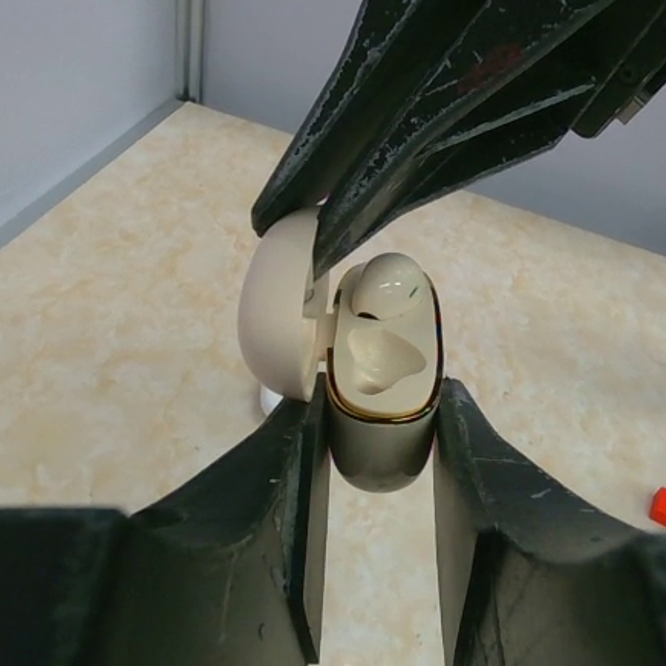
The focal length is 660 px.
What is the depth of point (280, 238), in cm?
12.9
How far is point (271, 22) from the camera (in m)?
0.81
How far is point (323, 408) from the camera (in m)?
0.12
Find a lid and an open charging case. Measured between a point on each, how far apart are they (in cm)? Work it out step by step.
Lid: pixel (274, 311), depth ≈ 12.0 cm
Open charging case: pixel (381, 457), depth ≈ 12.4 cm
Offset in the image plane ≈ 3.3 cm
Depth offset = 12.4 - 12.0 = 0.4 cm
Straight-line distance = sqrt(offset in the image plane^2 + depth offset^2) = sqrt(3.3^2 + 0.4^2) = 3.3 cm
